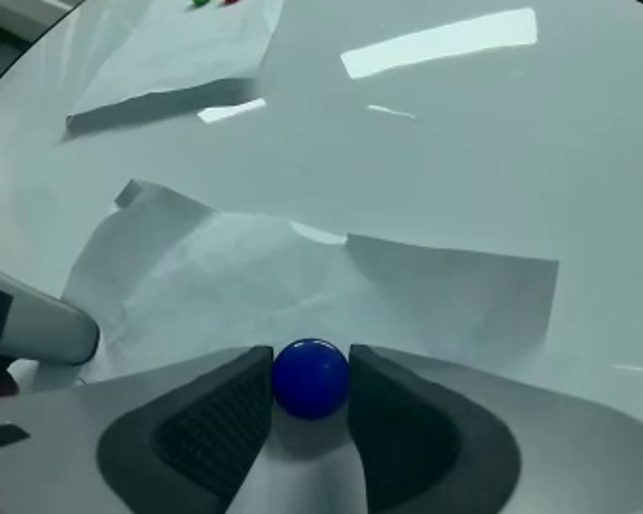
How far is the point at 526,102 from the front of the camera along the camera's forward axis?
0.141 meters

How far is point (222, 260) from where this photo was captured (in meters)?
0.130

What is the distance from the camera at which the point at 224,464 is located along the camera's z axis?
81mm

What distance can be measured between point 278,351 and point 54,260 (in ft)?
0.519

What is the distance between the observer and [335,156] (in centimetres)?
14.5

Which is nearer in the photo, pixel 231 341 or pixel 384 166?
pixel 231 341

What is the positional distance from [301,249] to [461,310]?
0.234 feet

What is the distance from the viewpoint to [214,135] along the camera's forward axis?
0.163 metres

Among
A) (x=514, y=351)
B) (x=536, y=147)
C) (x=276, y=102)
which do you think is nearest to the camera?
(x=514, y=351)

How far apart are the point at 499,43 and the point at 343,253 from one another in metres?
0.205

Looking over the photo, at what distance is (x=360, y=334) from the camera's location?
0.372 ft

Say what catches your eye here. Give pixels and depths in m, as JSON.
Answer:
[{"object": "sheet", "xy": [280, 264], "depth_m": 0.128}, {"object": "blue magnet", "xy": [312, 378], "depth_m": 0.107}]

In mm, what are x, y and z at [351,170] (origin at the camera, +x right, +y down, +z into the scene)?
(15, -43, 141)

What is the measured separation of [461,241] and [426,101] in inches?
3.56

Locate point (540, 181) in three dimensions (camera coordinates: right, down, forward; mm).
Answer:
(111, -34, 124)

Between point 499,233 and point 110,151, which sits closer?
point 499,233

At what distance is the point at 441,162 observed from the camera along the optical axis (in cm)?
13.5

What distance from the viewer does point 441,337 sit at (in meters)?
0.109
